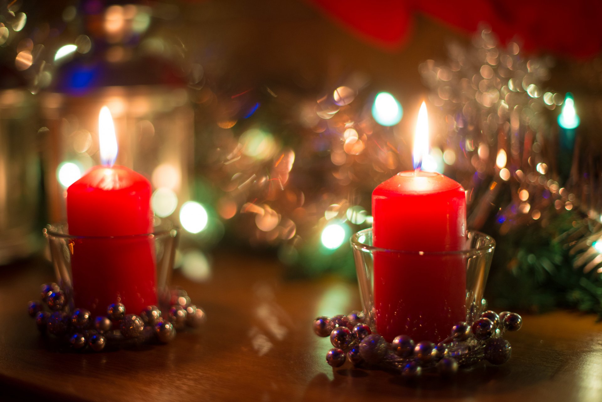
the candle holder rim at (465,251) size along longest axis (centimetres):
7.1
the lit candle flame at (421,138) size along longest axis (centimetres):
3.4
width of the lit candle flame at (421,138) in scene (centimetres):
0.7
